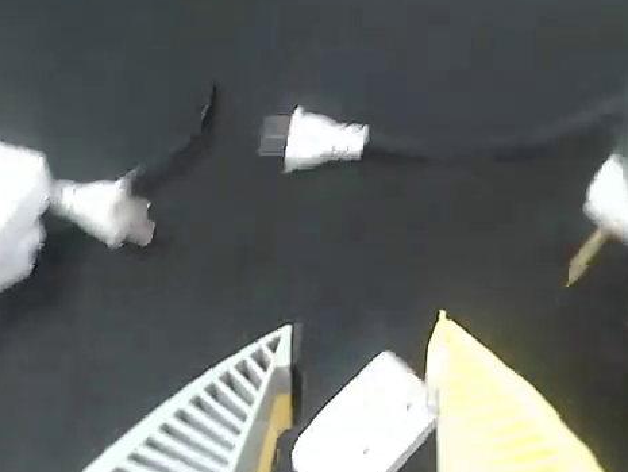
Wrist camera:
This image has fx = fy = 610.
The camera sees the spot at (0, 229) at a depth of 0.278 m.
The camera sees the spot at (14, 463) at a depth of 0.242 m.
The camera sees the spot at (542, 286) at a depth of 0.277 m.
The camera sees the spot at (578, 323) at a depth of 0.264 m.
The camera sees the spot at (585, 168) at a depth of 0.319 m.
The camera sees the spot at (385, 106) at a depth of 0.357 m.
